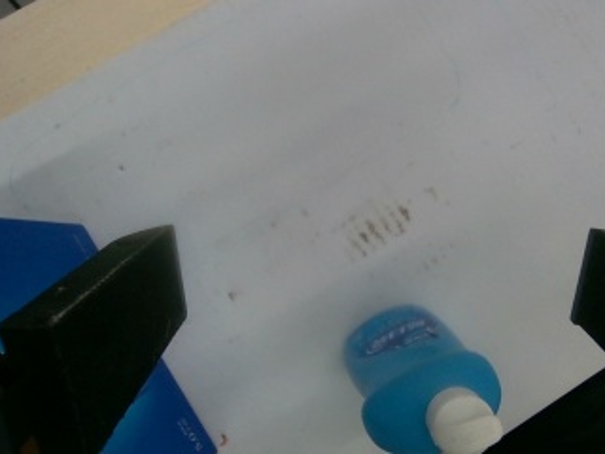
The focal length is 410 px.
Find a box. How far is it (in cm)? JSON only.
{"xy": [10, 256], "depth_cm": 25.5}
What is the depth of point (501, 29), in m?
0.401
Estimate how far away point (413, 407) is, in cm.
22.0
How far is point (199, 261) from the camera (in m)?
0.380
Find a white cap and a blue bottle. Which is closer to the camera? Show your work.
White cap: pixel (466, 428), depth ≈ 19.8 cm
Blue bottle: pixel (426, 383), depth ≈ 22.4 cm
Depths: 19.8 < 22.4
Answer: white cap
